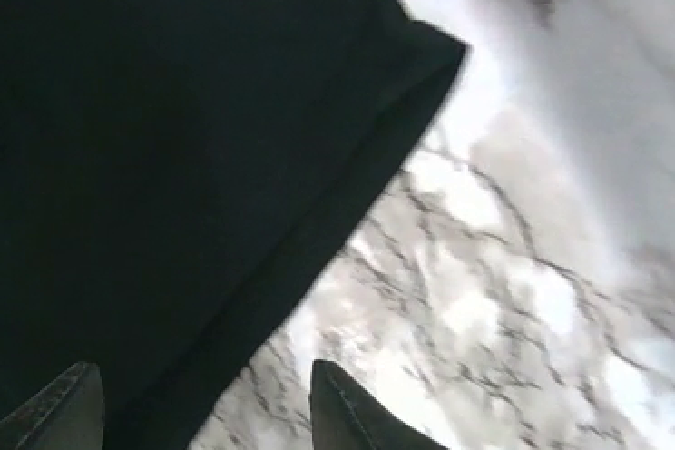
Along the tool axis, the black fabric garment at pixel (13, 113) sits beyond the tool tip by 83 mm.
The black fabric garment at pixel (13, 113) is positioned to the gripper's left.
